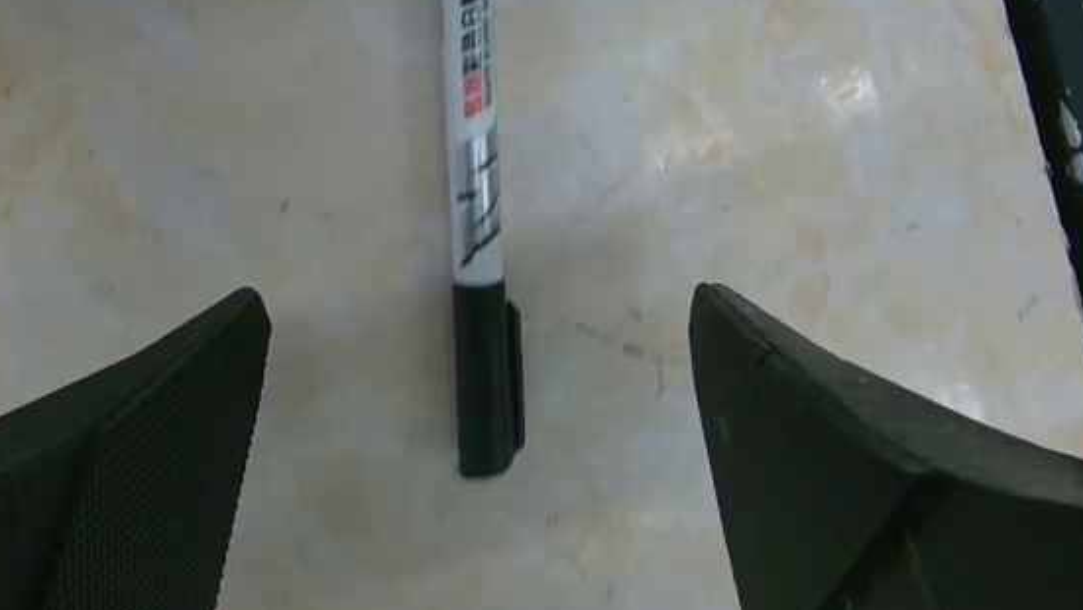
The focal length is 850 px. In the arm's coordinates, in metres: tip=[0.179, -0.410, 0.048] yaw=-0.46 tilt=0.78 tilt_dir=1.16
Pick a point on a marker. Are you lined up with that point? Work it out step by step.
Marker: pixel (486, 319)
Spot straight below the gripper: (486, 279)
Offset right in the picture ~ 0.001 m
Offset up in the picture ~ -0.009 m
Picture right, in the arm's axes = (cos(yaw), sin(yaw)) = (cos(-0.46), sin(-0.46)) = (0.896, -0.444)
Picture up, in the arm's axes = (-sin(yaw), cos(yaw)) = (0.444, 0.896)
Move = offset right * picture right + offset up * picture up = 0.001 * (0.896, -0.444) + (-0.009) * (0.444, 0.896) = (-0.003, -0.009) m
Target = tip + move = (0.179, -0.410) + (-0.003, -0.009) = (0.176, -0.419) m
Length of the move = sqrt((-0.003)**2 + (-0.009)**2) = 0.009 m
Lined up (within 0.02 m)? 0.009 < 0.02, so yes
